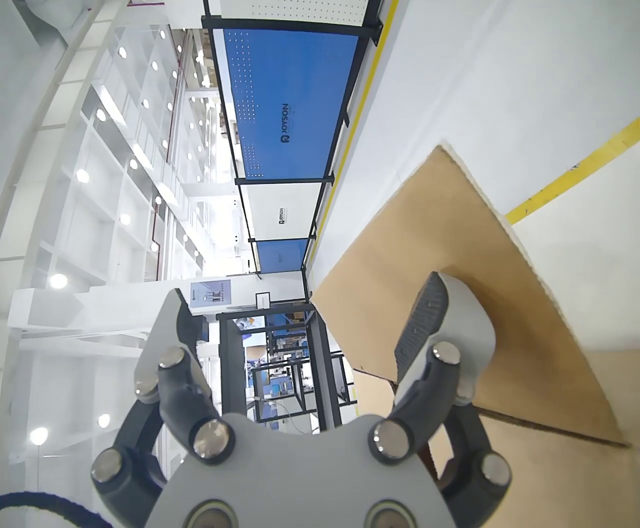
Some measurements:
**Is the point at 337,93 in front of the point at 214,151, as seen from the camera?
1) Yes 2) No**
1

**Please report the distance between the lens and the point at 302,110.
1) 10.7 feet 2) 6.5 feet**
2

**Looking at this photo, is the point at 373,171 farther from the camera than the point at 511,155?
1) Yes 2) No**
1

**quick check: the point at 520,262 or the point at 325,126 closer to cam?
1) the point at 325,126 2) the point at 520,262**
2

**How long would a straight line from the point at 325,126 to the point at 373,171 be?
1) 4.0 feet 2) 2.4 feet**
2

